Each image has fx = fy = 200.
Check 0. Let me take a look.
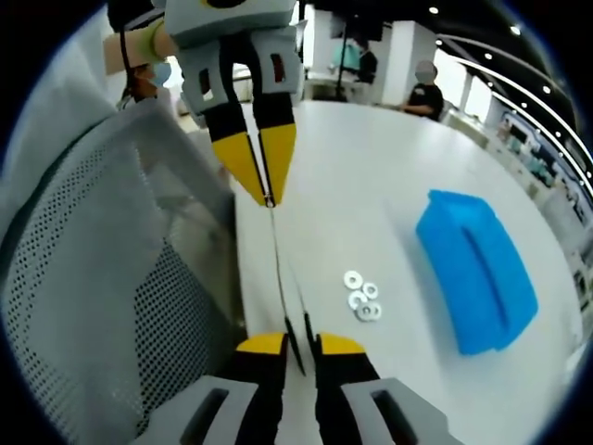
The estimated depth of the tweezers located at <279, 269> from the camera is 0.170 m.
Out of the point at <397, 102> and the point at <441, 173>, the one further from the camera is the point at <397, 102>.
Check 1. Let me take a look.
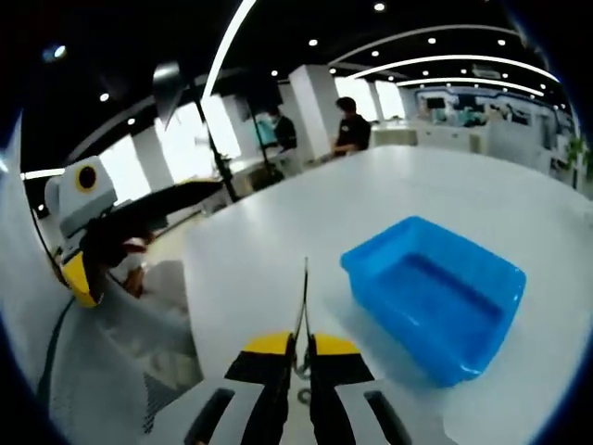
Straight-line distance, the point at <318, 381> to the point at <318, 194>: 0.520 m.
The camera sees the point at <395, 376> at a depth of 0.125 m.
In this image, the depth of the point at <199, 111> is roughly 0.707 m.
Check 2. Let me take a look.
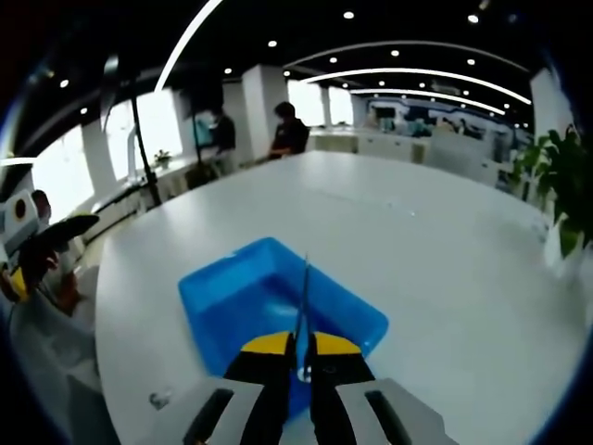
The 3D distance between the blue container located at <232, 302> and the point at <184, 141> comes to 4.404 m.
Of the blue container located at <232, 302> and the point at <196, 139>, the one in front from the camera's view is the blue container located at <232, 302>.
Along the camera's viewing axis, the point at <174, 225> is 0.443 m out.
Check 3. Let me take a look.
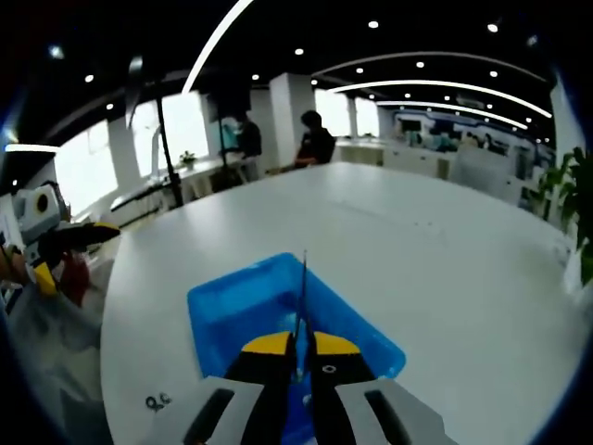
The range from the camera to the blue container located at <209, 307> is 0.188 m.
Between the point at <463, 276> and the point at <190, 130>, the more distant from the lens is the point at <190, 130>.
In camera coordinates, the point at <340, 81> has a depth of 3.712 m.
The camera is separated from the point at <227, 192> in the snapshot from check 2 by 0.599 m.
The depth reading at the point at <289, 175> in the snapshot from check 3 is 0.881 m.
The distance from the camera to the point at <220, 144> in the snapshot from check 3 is 1.618 m.
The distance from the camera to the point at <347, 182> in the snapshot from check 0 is 0.258 m.
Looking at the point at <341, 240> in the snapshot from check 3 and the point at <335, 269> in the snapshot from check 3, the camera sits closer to the point at <335, 269> in the snapshot from check 3.
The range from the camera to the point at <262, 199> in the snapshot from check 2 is 0.513 m.
